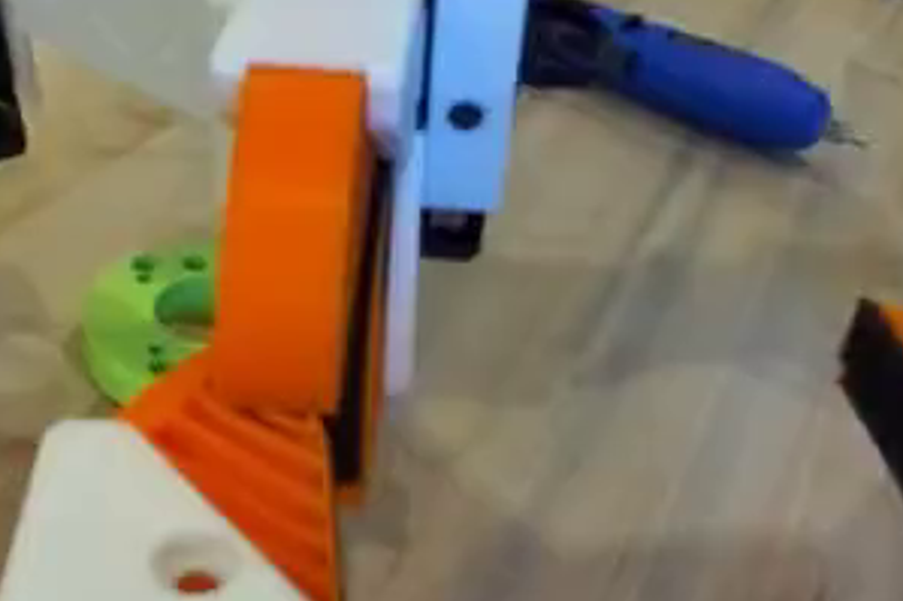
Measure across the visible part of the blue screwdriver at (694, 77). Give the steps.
Real size: about 4.3 cm
Endpoints: (682, 118), (706, 40)
Size in the image = sqrt((706 - 682)^2 + (118 - 40)^2) = 82 px
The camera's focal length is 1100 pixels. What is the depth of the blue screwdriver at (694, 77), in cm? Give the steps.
Distance from the camera = focal length * real size / size in the image = 1100 * 4.3 / 82 = 57.7 cm
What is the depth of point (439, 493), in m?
0.377
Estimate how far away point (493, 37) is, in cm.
22.3
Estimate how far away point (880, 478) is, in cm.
41.6
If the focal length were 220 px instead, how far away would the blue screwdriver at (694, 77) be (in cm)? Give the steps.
Distance from the camera = focal length * real size / size in the image = 220 * 4.3 / 82 = 11.5 cm
